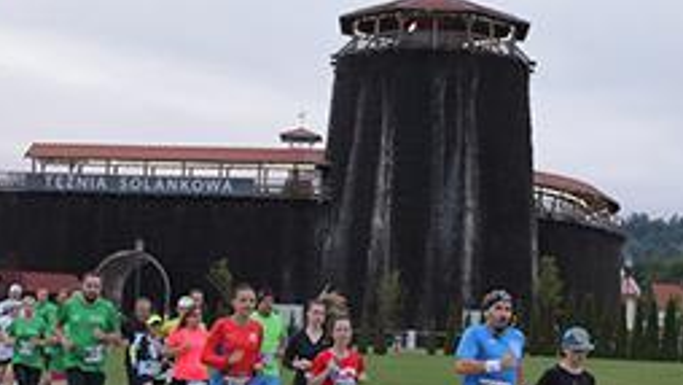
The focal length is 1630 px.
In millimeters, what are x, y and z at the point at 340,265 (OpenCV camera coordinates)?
(-54, 3193, 72169)

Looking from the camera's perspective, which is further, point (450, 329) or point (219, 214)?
point (219, 214)

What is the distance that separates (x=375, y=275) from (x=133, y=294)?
12280 millimetres

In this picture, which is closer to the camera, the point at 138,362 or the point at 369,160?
the point at 138,362

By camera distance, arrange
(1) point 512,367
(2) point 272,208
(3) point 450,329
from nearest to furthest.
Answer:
(1) point 512,367 < (3) point 450,329 < (2) point 272,208

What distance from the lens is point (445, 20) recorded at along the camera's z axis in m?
72.8

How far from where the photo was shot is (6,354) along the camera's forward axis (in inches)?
1007

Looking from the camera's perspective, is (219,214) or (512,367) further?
(219,214)

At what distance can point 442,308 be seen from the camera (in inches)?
2741

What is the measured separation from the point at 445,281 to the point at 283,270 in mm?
8949

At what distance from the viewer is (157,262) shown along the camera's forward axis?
72.0 meters

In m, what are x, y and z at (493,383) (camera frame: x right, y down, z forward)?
(1.07, 1.35, 11.47)

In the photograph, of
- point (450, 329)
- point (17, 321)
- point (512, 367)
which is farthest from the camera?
point (450, 329)

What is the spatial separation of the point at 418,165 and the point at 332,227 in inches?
218

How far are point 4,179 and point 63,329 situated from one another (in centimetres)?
6323

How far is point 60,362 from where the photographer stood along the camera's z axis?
57.6ft

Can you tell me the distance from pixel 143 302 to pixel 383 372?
63.8 feet

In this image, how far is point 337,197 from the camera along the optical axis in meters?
73.8

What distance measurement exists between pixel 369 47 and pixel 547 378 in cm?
6099

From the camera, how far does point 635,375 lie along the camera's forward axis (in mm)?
45951

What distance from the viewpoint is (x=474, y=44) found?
235ft

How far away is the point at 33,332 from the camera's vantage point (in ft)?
65.2

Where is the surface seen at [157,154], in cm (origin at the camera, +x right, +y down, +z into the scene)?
(-891, -180, 8115)
